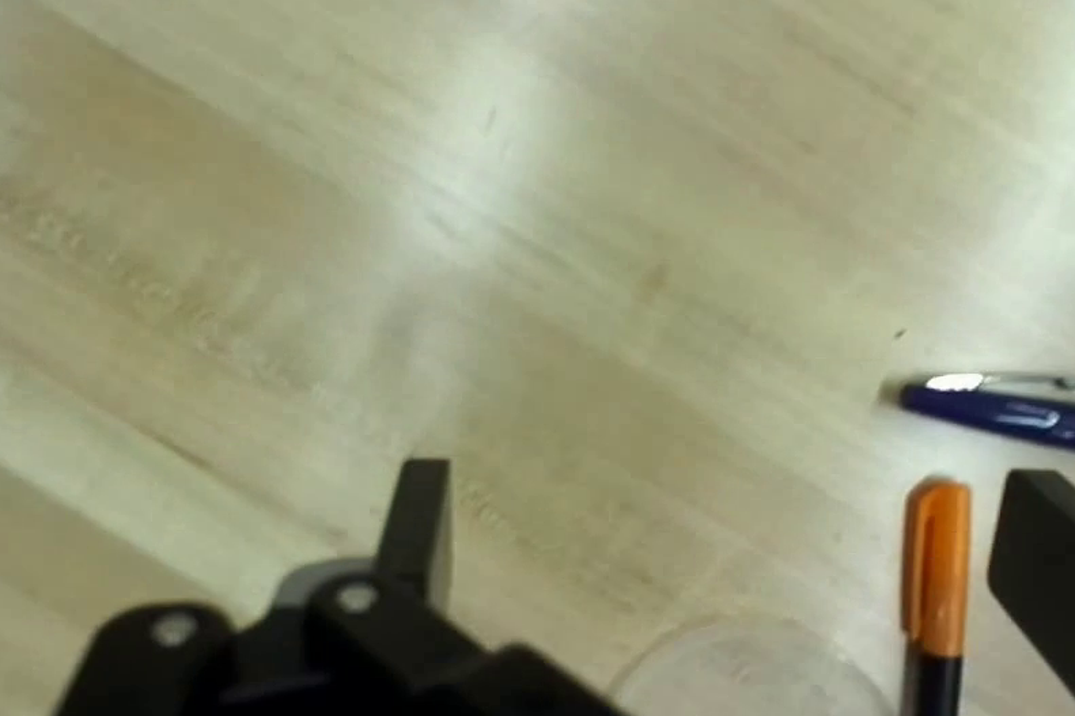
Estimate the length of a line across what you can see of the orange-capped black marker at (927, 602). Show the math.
Actual size ≈ 1.6 cm
Endpoints: (901, 601), (967, 604)
Size in the image = sqrt((967 - 901)^2 + (604 - 601)^2) = 66 px
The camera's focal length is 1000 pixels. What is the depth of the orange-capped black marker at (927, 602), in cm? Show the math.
Depth = focal length * actual size / size in the image = 1000 * 1.6 / 66 = 24.2 cm
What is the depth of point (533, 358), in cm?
25.0
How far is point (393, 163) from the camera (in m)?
0.247
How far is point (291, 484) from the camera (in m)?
0.255
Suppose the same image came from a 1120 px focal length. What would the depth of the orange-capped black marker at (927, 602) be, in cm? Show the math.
Depth = focal length * actual size / size in the image = 1120 * 1.6 / 66 = 27.2 cm
